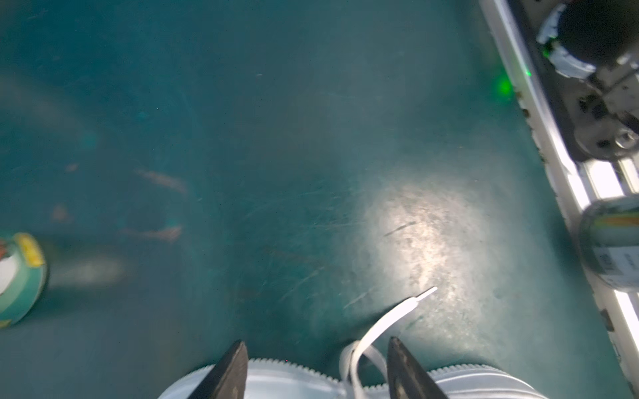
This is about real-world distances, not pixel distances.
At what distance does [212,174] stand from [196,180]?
0.050 feet

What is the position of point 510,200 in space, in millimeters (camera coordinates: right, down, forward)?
(166, -15, 192)

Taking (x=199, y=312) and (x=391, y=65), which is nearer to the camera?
(x=199, y=312)

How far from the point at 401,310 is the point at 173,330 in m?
0.183

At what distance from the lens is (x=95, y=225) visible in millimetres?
194

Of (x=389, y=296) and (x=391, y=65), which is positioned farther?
(x=391, y=65)

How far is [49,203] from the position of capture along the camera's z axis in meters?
0.198

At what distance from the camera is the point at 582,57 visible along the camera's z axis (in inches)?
7.40

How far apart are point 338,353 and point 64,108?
1.058 feet

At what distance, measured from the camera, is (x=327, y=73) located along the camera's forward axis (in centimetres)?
21.3

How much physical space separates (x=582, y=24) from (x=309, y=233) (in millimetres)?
280

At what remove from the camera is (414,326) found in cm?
17.8

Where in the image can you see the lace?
[390,318]

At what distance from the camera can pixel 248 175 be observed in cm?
19.9

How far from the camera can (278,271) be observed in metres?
0.186

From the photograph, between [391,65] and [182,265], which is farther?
[391,65]

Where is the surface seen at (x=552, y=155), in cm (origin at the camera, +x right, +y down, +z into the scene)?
(20.5, -5.2, 19.4)

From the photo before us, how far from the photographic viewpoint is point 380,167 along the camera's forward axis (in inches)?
7.80
